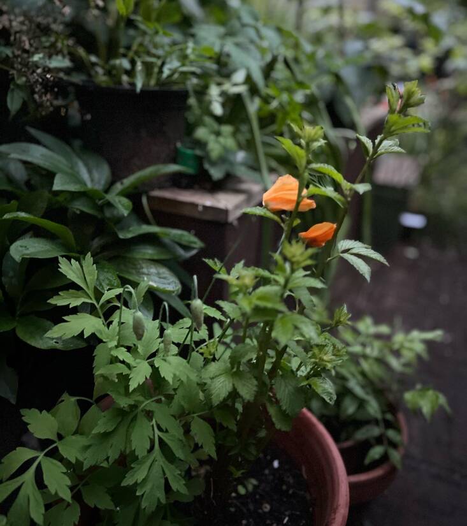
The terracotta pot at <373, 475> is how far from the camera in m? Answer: 1.20 m
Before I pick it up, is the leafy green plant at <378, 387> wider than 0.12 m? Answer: Yes
